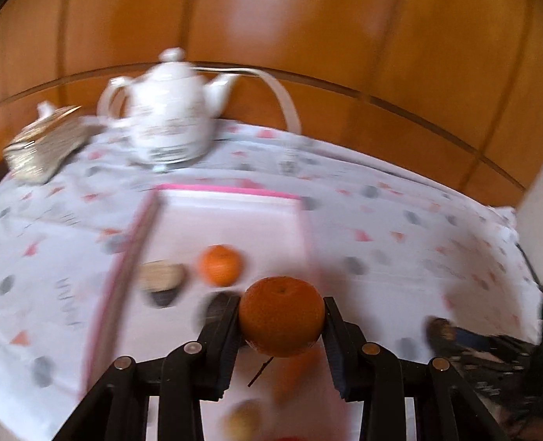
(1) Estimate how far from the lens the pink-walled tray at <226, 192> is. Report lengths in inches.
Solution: Around 11.7 inches
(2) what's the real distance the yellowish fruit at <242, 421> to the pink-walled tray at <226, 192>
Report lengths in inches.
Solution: Around 9.8 inches
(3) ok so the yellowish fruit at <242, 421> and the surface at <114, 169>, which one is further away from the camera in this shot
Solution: The surface at <114, 169>
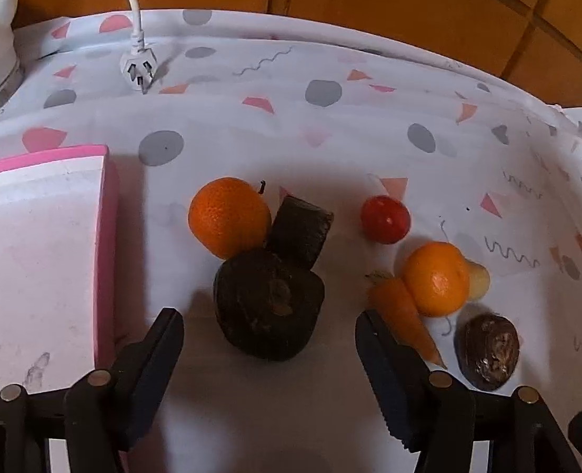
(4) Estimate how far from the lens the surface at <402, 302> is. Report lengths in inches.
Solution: Around 5.8 inches
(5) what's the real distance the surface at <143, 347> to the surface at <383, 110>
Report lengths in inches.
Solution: Around 10.4 inches
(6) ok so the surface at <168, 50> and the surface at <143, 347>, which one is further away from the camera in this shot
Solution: The surface at <168, 50>
